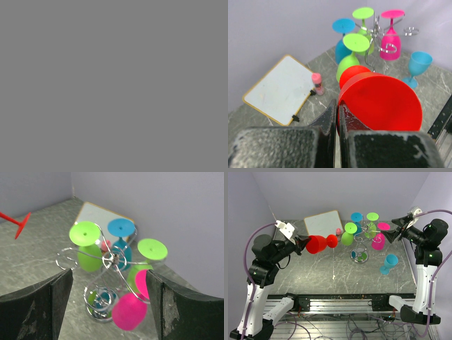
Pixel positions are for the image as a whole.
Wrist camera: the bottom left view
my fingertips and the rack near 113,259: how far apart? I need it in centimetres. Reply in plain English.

The gap between the jaw tips and the rack near 113,259 is about 16.5 centimetres.

